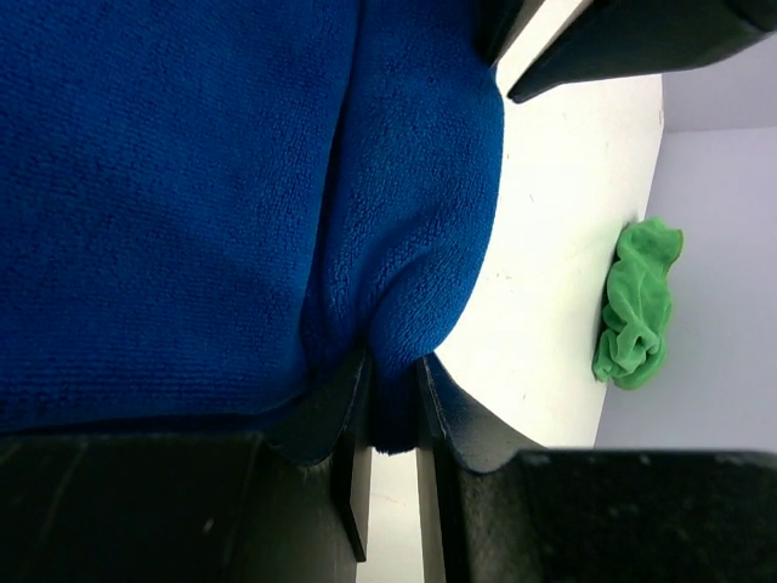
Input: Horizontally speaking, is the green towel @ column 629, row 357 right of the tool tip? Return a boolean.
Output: True
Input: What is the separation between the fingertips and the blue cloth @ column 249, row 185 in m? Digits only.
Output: 0.066
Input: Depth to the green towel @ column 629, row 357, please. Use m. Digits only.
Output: 0.500
